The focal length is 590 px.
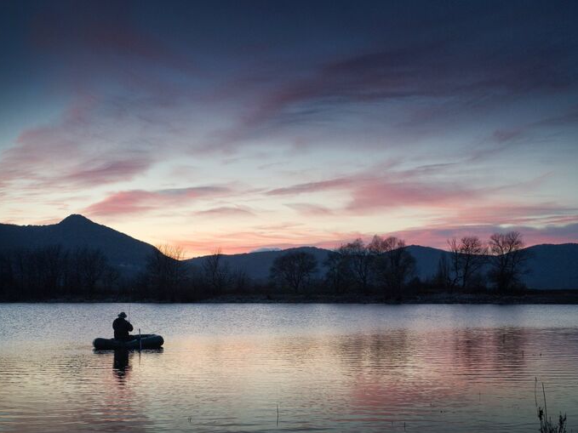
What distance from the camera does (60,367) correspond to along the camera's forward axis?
27.9 meters

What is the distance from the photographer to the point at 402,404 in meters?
19.7

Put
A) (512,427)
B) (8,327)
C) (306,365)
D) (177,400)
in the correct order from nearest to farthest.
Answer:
(512,427) → (177,400) → (306,365) → (8,327)

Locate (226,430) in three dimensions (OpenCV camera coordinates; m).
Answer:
(-1.71, 5.90, 16.16)

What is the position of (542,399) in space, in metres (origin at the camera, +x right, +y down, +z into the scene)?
(8.77, 6.33, 20.49)

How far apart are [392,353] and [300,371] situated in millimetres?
8662

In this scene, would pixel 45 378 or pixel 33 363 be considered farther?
pixel 33 363

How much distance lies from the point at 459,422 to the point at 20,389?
16.0 meters

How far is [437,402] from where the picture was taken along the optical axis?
65.4ft

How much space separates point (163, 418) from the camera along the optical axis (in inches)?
690

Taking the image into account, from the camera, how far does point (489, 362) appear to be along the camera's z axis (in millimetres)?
30008

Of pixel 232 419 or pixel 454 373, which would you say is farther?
pixel 454 373

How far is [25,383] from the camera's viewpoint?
23.5 meters

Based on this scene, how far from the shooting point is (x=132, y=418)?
17547 millimetres

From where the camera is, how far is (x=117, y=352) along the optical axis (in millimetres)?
34119

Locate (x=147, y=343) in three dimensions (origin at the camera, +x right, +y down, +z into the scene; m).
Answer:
(-8.43, 7.58, 35.05)

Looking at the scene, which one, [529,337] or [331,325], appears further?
[331,325]

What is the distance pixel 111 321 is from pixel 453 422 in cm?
5353

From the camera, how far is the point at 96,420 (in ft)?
56.5

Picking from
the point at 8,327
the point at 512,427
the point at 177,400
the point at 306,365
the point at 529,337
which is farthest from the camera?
the point at 8,327

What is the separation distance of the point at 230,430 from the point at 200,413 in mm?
2350

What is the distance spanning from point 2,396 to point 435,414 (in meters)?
14.9

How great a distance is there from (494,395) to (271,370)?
10.1 metres
